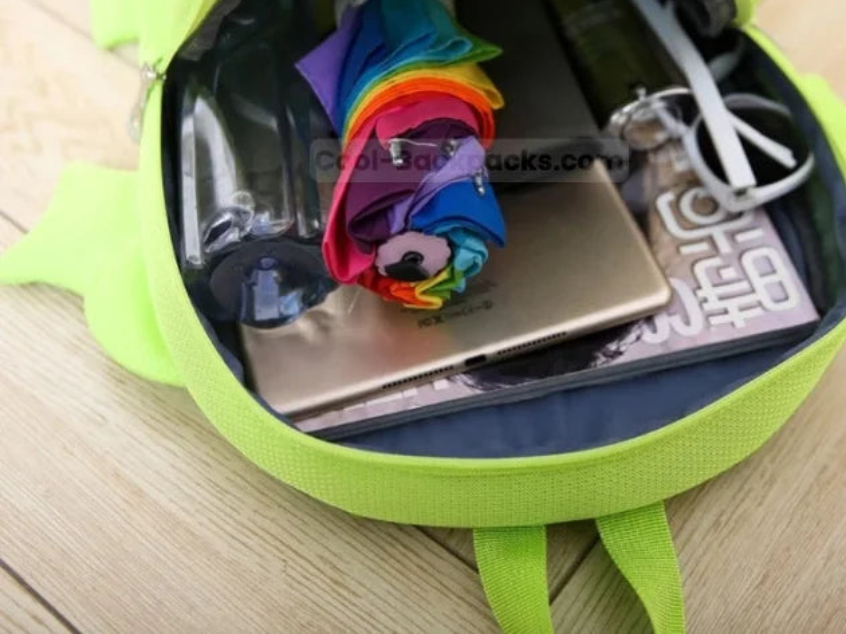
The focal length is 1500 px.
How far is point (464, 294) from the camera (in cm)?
50.1
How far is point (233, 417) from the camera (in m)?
0.461
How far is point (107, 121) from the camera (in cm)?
57.0
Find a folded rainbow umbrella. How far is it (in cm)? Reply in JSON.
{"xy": [402, 91], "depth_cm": 47.2}
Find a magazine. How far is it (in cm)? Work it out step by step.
Position in the image: (691, 327)
Opposite edges: (300, 428), (783, 247)
Apparent size = sqrt((783 - 300)^2 + (428 - 247)^2) = 516 px
Physical size ≈ 17.3 cm
Depth = focal length * physical size / apparent size = 1500 * 17.3 / 516 = 50.3 cm
